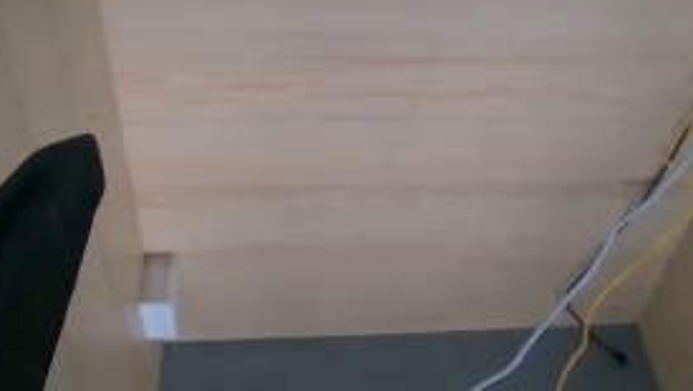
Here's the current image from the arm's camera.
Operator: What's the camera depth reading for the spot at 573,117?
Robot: Close to 39.0 in.
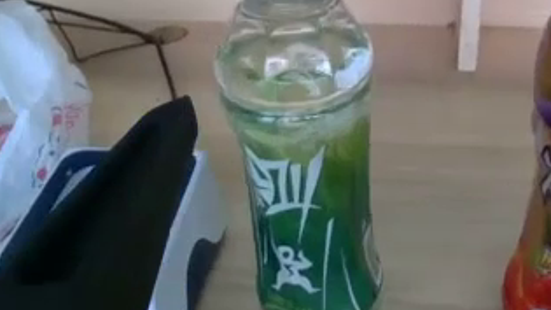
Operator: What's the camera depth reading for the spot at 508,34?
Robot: Close to 22.8 in.
